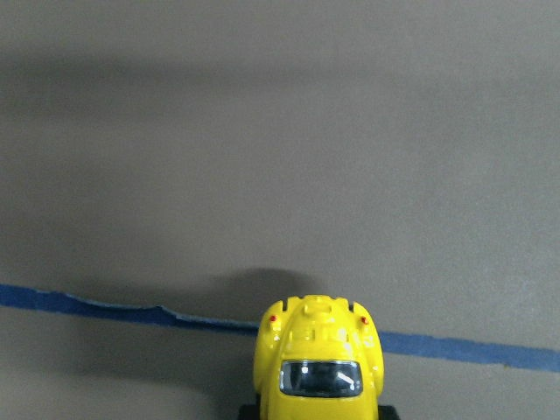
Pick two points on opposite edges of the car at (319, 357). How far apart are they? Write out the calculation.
Physical size ≈ 4.4 cm
Edge pixels: (255, 357), (382, 357)
Apparent size = 382 - 255 = 127 px
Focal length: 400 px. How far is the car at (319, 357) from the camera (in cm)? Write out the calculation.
Distance = focal length · physical size / apparent size = 400 · 4.4 / 127 = 13.9 cm
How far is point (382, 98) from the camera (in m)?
0.179
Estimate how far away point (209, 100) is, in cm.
18.2
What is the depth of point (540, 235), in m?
0.176
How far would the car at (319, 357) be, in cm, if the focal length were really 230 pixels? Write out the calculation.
Distance = focal length · physical size / apparent size = 230 · 4.4 / 127 = 8.0 cm
